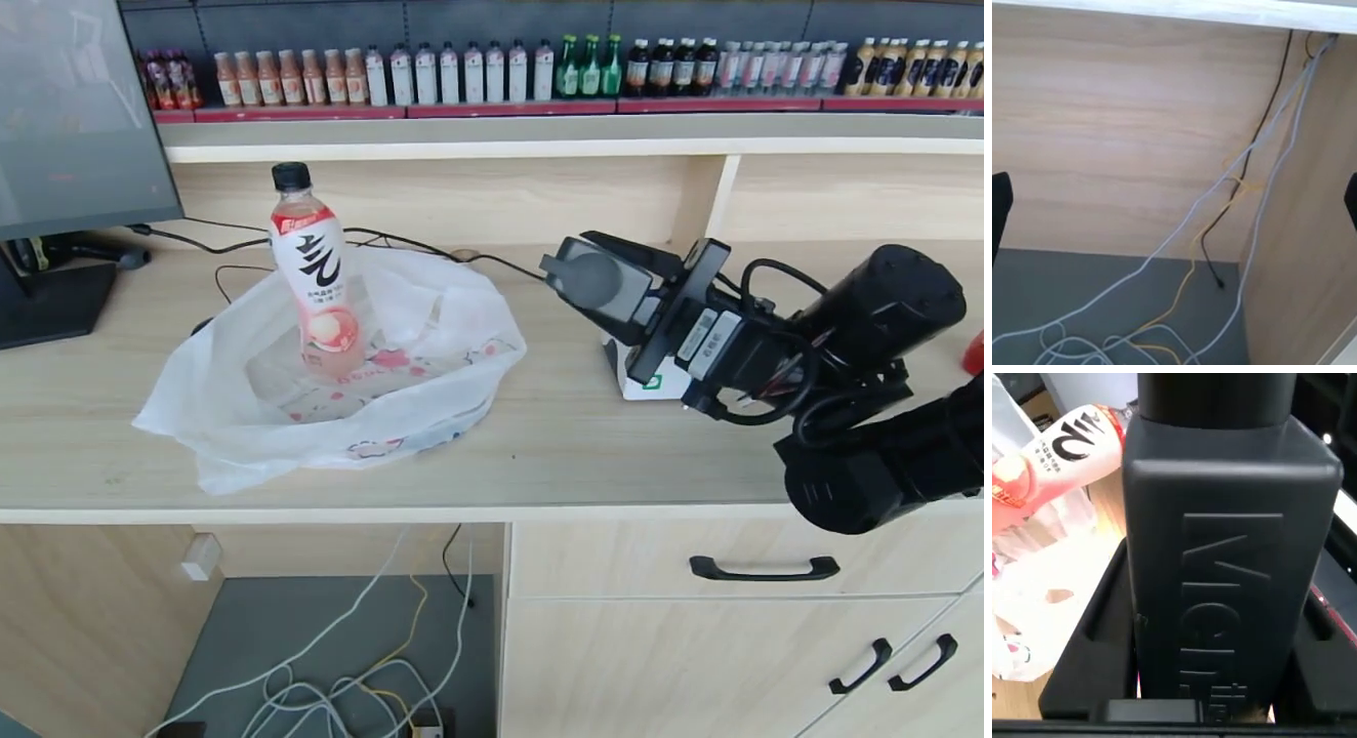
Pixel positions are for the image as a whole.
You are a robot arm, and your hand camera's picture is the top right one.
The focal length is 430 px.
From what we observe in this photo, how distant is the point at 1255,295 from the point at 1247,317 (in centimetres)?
8.9

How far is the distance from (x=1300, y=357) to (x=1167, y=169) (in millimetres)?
494

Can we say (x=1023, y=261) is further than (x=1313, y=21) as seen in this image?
Yes

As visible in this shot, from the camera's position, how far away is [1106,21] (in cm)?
83.4

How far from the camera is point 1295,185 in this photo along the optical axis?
918 millimetres

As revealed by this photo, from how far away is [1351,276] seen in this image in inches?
26.64

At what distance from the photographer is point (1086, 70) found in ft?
2.918

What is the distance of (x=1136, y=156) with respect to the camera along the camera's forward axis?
1039 millimetres

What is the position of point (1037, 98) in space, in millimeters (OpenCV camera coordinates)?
(-283, -172, 931)

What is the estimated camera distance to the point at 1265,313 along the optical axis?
3.393ft

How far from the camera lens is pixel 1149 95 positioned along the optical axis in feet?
3.055

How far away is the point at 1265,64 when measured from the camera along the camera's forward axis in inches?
34.91

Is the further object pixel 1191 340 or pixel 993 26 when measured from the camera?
pixel 1191 340

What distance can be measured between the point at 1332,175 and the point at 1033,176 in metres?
0.678

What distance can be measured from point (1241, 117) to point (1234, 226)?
340 mm

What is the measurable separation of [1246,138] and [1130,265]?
502 mm

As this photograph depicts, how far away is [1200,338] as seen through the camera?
1139mm

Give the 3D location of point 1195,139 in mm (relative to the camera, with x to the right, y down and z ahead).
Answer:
(46, -92, 1010)

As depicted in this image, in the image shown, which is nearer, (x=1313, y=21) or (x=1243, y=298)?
(x=1313, y=21)

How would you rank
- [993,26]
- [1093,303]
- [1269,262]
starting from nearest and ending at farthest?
[993,26], [1269,262], [1093,303]

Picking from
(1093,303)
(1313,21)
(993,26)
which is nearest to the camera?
(1313,21)

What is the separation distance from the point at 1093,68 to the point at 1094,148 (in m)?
0.202

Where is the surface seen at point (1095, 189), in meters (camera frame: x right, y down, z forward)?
(-0.194, 0.021, 1.110)
